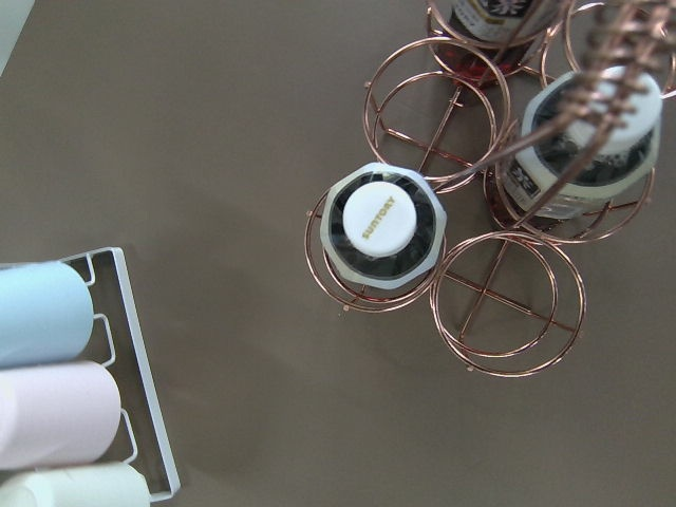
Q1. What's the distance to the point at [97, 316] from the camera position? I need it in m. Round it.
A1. 0.42 meters

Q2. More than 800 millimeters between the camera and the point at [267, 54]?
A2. No

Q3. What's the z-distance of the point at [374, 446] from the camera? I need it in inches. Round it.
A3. 16 inches

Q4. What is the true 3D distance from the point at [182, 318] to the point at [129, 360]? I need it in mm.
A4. 60 millimeters

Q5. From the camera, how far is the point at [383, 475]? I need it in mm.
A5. 398 millimeters

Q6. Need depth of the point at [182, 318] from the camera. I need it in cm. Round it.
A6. 42 centimeters

